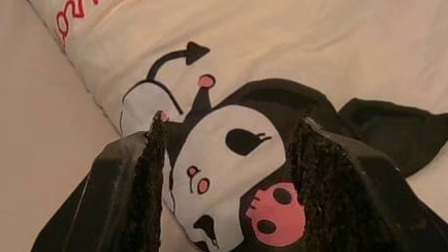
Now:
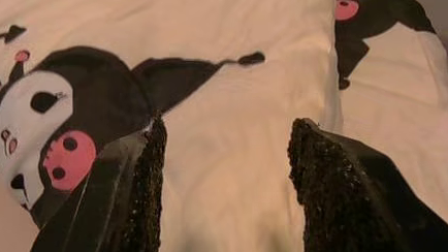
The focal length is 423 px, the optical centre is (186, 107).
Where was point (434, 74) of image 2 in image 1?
out of view
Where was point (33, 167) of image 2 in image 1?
[230, 214]
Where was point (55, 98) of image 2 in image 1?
[257, 139]
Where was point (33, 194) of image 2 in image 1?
[227, 243]
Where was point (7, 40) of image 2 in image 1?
[189, 61]
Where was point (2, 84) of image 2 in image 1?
[184, 111]
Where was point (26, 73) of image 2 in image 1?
[216, 104]
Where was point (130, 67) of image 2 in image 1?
[337, 109]
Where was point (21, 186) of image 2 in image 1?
[208, 227]
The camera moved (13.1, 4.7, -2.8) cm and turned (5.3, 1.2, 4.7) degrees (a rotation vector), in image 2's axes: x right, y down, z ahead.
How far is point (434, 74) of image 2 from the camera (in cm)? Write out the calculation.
Same point in image 1: out of view, so can't triangulate
Estimated depth ≈ 38.9 cm
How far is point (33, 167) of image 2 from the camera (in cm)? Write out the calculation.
Same point in image 1: (230, 214)
Lens distortion: small
With the camera's turn undone = (230, 214) rotated by (-5.3, -1.2, -4.7) degrees = (233, 253)
Disparity in x = 233 - 33 = 200 px
Pixels from centre = 233 - 186 = 47 px
Depth = (focal length · move right - pixels from centre · move ahead) / disparity = (423 · 13.1 - 47 · (-2.8)) / 200 = (5541.3 - (-131.6)) / 200 = 5672.9 / 200 = 28.4 cm
